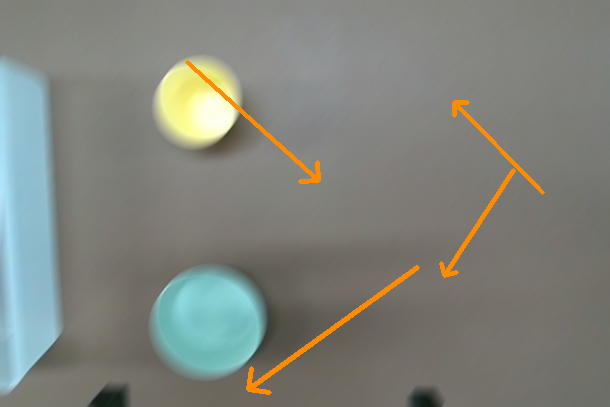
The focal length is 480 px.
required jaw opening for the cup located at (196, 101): 0.09 meters
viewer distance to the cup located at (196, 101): 0.51 meters
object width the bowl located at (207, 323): 0.12 meters
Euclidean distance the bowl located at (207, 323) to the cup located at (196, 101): 0.25 meters
